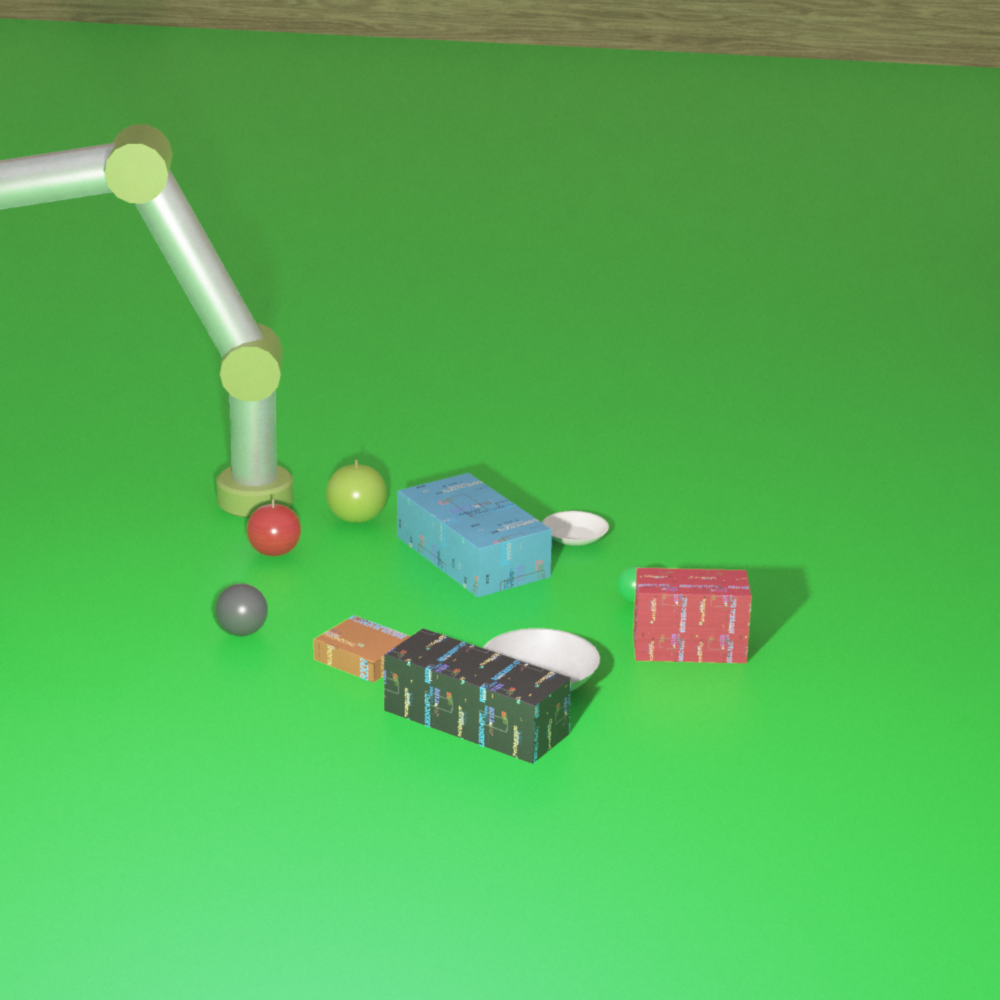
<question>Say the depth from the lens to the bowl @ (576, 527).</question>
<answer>Around 2.78 meters.</answer>
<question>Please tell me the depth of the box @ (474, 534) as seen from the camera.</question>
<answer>I'd estimate 2.63 meters.</answer>
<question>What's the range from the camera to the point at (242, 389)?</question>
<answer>The depth is 2.73 meters.</answer>
